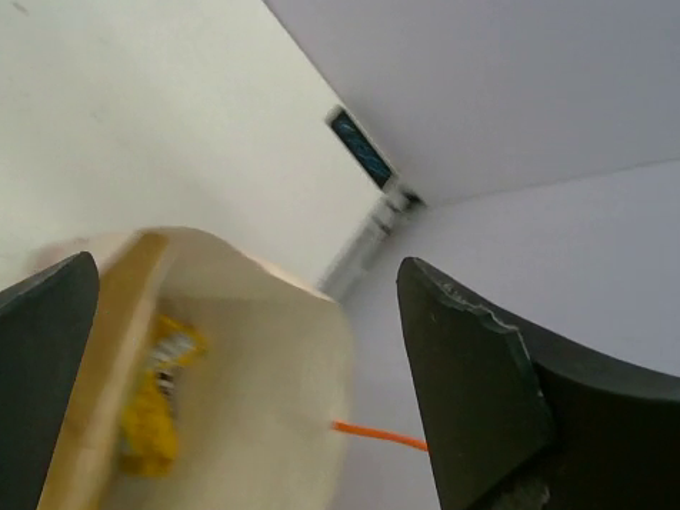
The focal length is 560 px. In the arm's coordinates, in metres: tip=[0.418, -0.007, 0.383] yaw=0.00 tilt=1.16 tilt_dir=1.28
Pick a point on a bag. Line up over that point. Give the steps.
Bag: at (252, 475)
Where the gripper would land: (109, 286)
Error right in the picture ≈ 0.101 m
Error up in the picture ≈ -0.104 m
Picture right, in the arm's axes = (cos(yaw), sin(yaw)) = (cos(0.00), sin(0.00)) = (1.000, 0.000)
Picture up, in the arm's axes = (-sin(yaw), cos(yaw)) = (0.000, 1.000)
Move = error right × picture right + error up × picture up = 0.101 × (1.000, 0.000) + (-0.104) × (0.000, 1.000) = (0.101, -0.104) m
New position = tip + move = (0.418, -0.007) + (0.101, -0.104) = (0.519, -0.111) m
Distance to move = √(0.101² + (-0.104)²) = 0.145 m
Lined up to begin with (within 0.02 m)? 0.145 ≥ 0.02, so no
